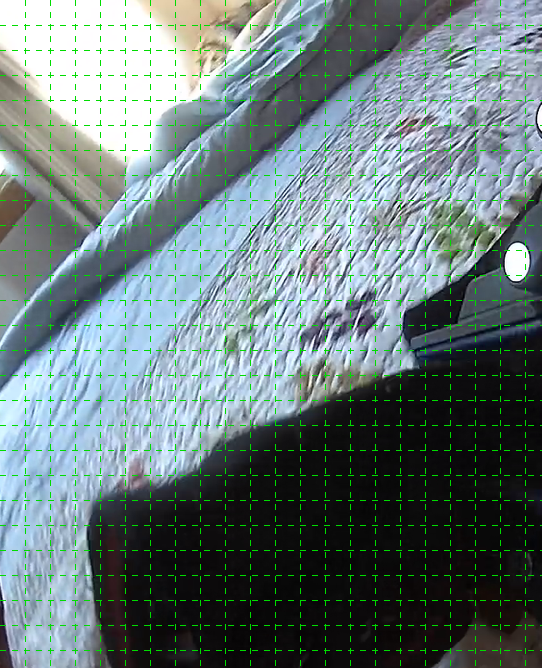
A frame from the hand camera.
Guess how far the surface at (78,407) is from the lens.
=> ~0.829 m
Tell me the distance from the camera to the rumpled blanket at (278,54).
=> ~1.050 m
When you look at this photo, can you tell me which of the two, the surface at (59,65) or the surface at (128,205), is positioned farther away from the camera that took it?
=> the surface at (59,65)
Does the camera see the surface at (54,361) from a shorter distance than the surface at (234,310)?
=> nope
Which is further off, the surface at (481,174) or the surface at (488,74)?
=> the surface at (488,74)
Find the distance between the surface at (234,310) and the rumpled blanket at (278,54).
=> ~0.787 m
